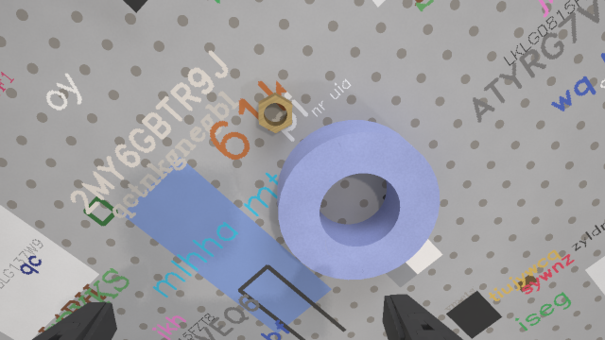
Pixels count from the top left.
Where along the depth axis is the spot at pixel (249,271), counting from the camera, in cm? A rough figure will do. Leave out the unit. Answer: 19
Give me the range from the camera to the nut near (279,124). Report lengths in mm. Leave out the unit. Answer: 159
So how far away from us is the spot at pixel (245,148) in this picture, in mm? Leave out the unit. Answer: 166
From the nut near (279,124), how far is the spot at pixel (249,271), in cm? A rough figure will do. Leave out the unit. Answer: 7
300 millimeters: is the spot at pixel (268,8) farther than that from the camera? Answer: Nope
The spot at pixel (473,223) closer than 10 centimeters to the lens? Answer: Nope
